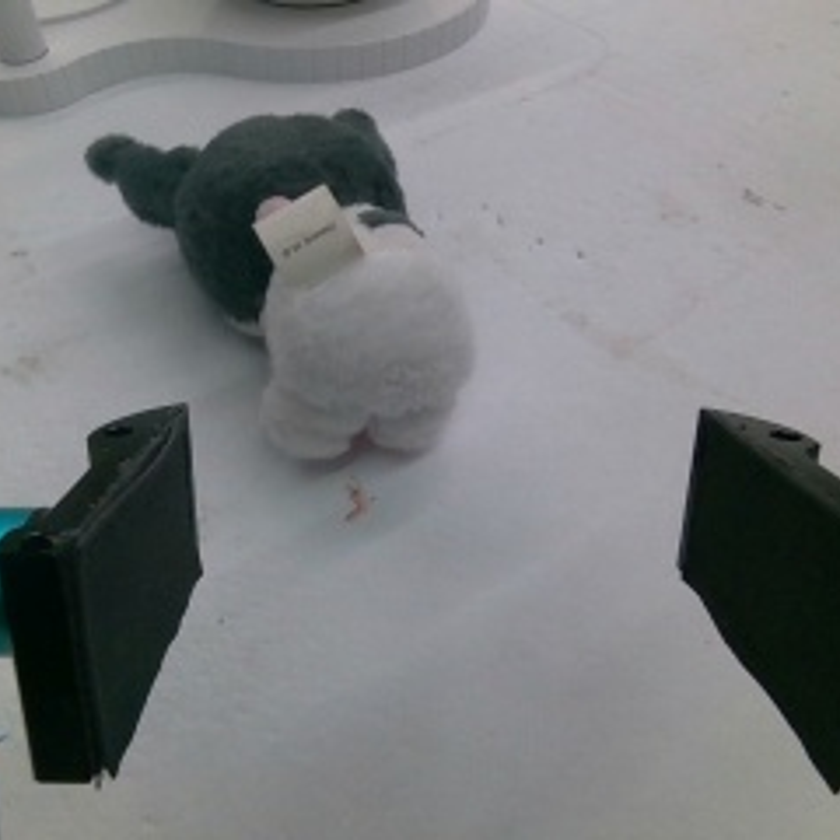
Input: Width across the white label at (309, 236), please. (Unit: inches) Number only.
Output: 0.7
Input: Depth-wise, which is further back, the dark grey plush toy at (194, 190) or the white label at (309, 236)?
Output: dark grey plush toy
